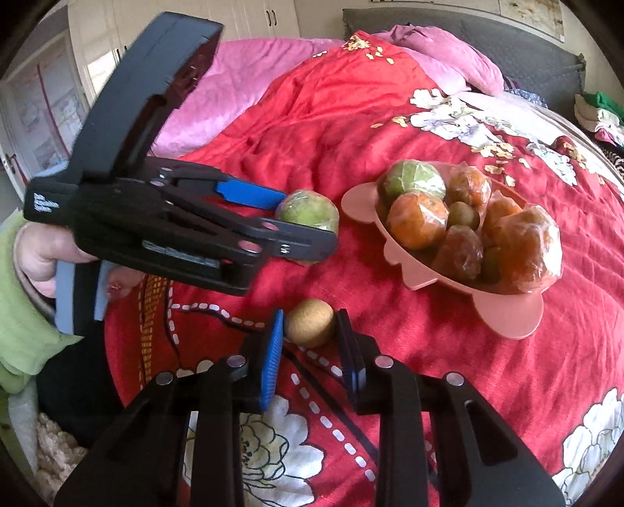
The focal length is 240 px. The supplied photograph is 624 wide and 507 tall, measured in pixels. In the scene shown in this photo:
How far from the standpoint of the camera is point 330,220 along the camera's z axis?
148 millimetres

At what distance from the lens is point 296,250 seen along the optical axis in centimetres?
12.9

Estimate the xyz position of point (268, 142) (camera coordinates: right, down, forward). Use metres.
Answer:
(-0.054, -0.155, 0.294)

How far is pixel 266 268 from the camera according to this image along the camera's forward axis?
0.521 ft

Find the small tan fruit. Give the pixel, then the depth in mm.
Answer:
(309, 322), 112 mm

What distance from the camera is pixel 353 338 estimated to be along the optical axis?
0.307 ft

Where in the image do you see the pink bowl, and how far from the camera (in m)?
(507, 308), 0.085 m

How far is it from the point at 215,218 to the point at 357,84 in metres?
0.397

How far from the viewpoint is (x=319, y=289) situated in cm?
14.2

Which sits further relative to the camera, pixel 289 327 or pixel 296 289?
pixel 296 289

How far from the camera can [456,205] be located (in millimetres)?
146

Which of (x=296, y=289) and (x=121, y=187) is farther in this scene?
(x=296, y=289)

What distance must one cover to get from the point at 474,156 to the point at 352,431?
28.0cm

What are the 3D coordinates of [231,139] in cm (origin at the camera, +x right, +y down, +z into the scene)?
(-12.4, -18.7, 33.6)

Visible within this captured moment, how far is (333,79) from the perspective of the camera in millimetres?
318

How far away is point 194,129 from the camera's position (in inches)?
12.50

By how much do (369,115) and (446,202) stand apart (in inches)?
9.19

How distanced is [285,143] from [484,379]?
12.09 inches

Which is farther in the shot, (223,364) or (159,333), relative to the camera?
(159,333)
